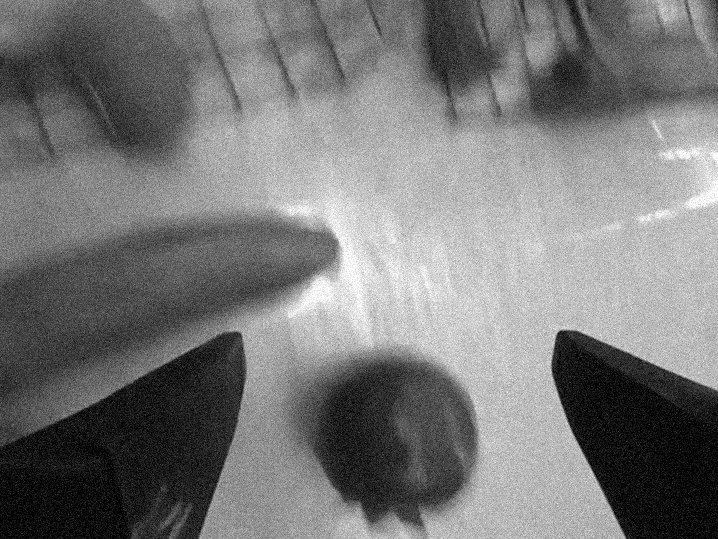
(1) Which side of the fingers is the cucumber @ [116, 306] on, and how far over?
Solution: left: 9.8 centimeters
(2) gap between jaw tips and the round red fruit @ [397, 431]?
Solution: about 9.0 centimeters
